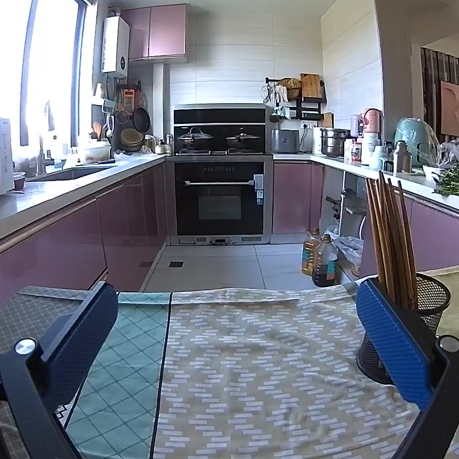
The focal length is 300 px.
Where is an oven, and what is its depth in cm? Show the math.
Position in the image: (220, 199)
Opposite edges: (169, 200), (271, 199)
Apparent size = sqrt((271 - 169)**2 + (200 - 199)**2) = 102 px
Real size ~ 86.3 cm
Distance = focal length * real size / apparent size = 300 * 86.3 / 102 = 253.8 cm
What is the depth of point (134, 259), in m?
1.589
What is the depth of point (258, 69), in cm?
282.6
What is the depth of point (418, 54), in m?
2.848
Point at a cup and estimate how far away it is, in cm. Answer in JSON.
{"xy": [430, 312], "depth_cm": 21.2}
